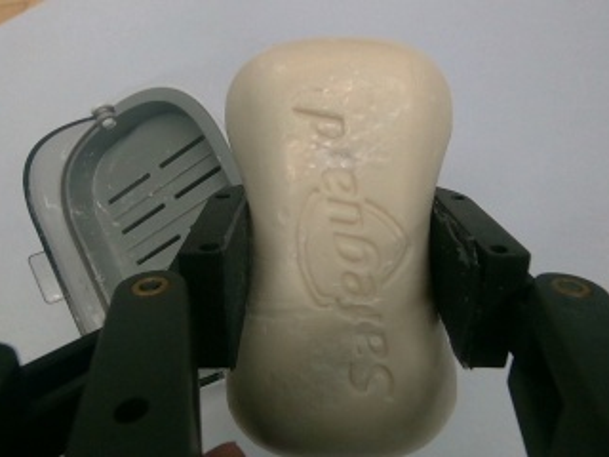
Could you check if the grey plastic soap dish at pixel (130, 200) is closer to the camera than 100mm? no
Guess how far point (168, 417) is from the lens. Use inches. 1.9in
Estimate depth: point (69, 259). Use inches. 6.7in
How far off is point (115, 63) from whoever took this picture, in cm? 23.0cm
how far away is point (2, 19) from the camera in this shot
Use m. 0.233m
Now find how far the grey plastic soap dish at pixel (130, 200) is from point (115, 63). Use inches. 3.7in
